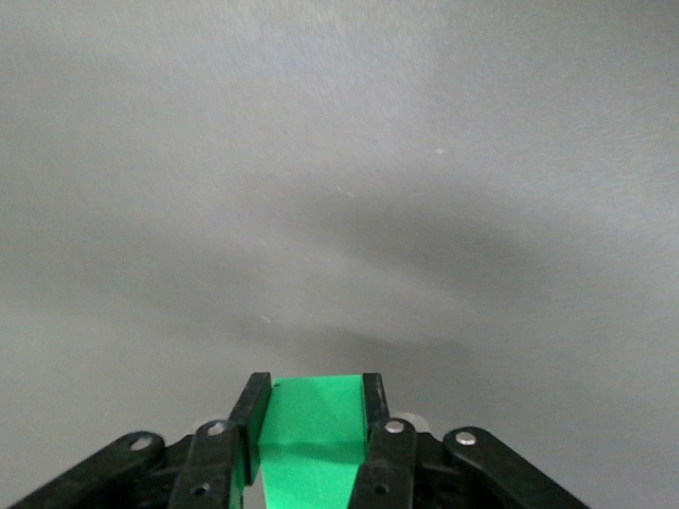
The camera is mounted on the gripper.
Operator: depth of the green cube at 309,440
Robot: 12.5 centimetres
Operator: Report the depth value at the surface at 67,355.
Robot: 25.6 centimetres
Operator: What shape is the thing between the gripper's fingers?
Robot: Blocky, with flat faces and straight edges
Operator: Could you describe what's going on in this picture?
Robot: A black gripper at the bottom of the view is holding a bright green block between its two fingers. Behind it is a plain grey surface with soft shadows and a few tiny pale specks. Nothing else is in view.
